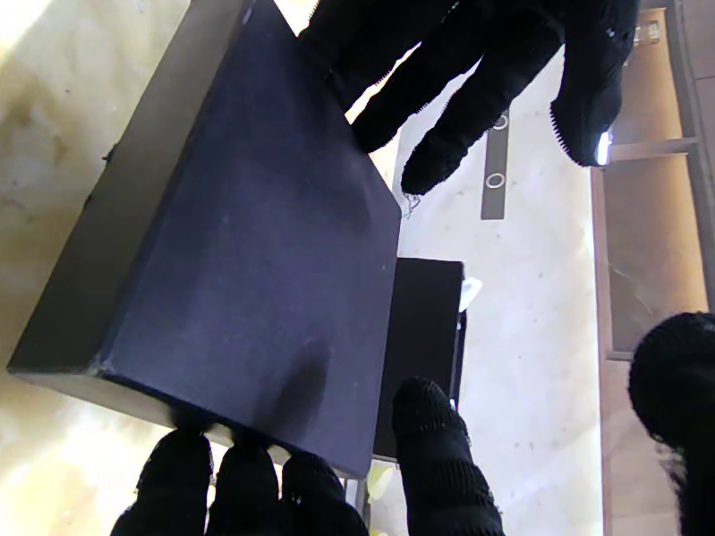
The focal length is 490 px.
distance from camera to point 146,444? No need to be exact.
26 cm
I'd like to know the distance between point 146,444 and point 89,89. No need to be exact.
17 cm
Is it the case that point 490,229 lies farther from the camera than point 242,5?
yes
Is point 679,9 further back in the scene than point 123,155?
yes
